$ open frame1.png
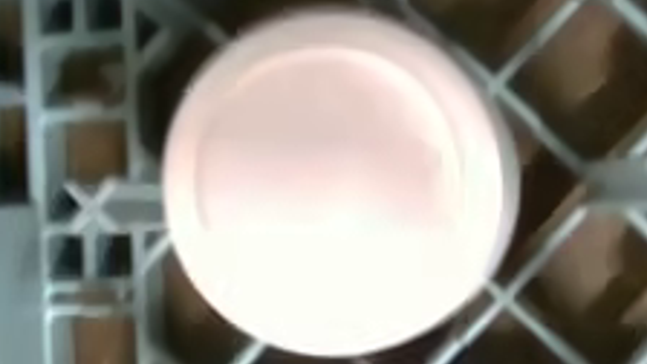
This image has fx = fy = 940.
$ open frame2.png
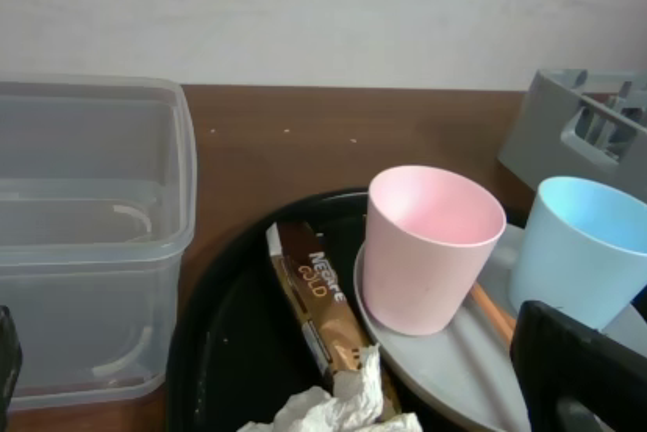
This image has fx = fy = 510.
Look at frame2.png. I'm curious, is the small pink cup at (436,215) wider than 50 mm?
Yep
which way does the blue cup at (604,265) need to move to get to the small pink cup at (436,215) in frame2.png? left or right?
Left
